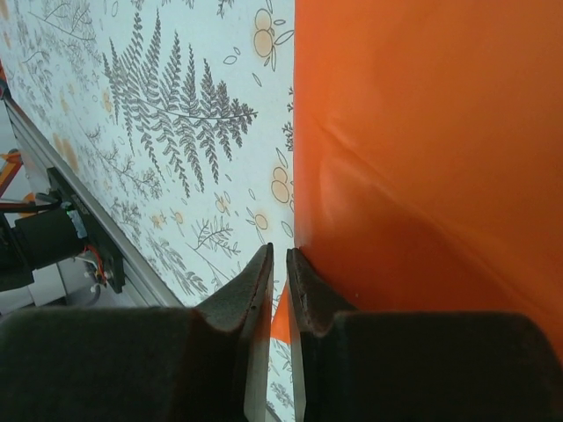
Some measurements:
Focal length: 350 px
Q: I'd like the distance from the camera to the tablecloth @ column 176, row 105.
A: around 19.0 cm
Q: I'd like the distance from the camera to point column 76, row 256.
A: around 43.4 cm
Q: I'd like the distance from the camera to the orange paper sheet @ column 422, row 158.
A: around 9.7 cm
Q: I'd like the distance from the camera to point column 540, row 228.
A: around 8.3 cm
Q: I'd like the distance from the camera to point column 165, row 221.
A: around 25.4 cm
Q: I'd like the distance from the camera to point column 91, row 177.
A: around 35.3 cm
